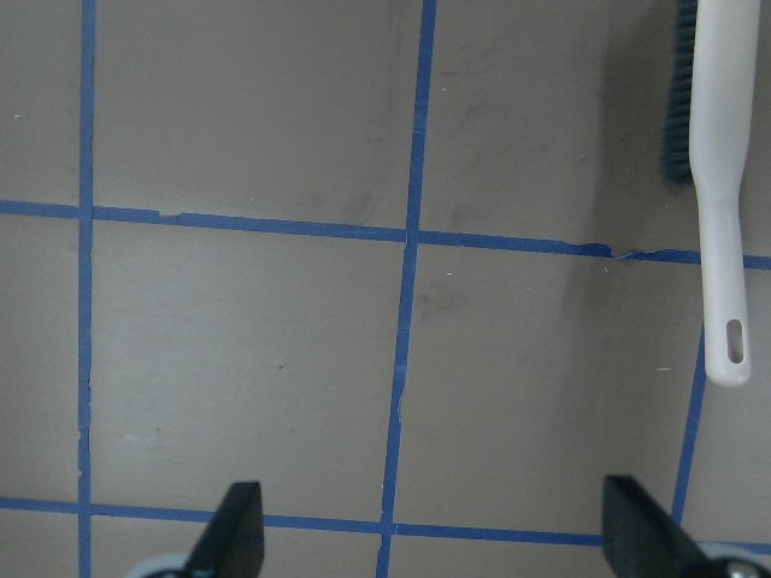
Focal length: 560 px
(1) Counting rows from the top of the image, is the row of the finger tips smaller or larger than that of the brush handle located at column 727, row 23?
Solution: larger
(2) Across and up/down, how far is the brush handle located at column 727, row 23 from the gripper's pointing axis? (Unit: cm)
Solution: right: 20.4, up: 20.9
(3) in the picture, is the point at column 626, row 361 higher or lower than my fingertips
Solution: higher
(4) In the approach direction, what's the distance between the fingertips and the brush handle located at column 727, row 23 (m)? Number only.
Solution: 0.212
